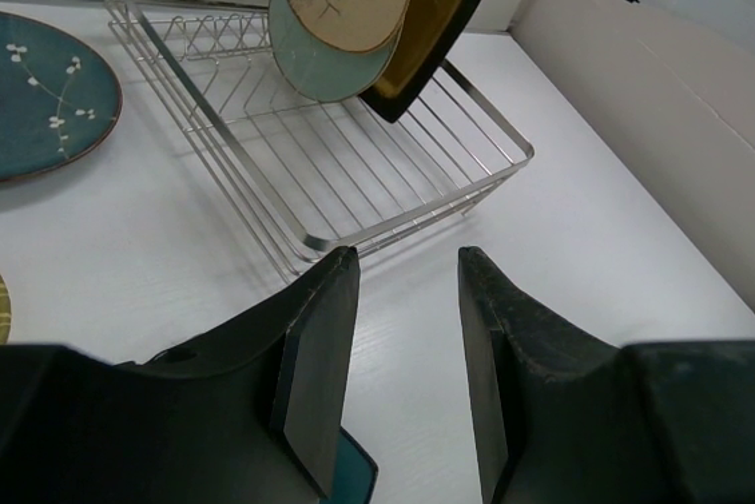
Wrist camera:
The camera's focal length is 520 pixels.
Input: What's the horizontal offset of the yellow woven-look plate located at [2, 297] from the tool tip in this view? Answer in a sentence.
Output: Compared with the fingertips, the yellow woven-look plate located at [2, 297] sits off to the side by 27.6 cm to the left.
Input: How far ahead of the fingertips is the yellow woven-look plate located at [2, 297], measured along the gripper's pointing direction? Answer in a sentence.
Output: The remaining forward travel before the fingers are even with the yellow woven-look plate located at [2, 297] is 8.5 cm.
